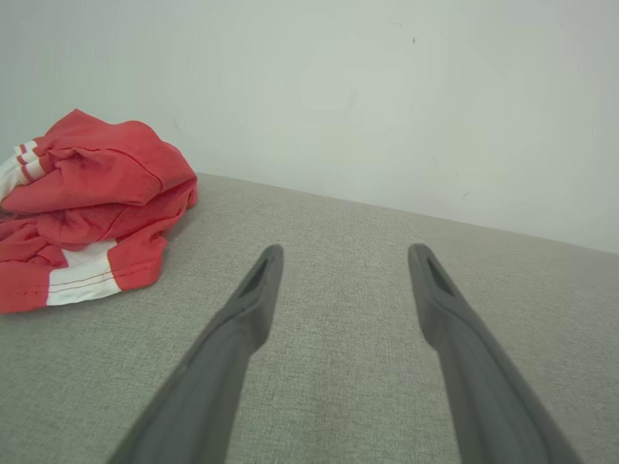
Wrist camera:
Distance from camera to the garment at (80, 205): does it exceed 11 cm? yes
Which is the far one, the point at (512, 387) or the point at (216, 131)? the point at (216, 131)
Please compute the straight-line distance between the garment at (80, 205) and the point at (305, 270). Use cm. 18.6 cm
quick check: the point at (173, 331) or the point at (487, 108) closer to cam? the point at (173, 331)
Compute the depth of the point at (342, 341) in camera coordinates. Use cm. 23.2 cm
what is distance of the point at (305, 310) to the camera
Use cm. 25.4 cm
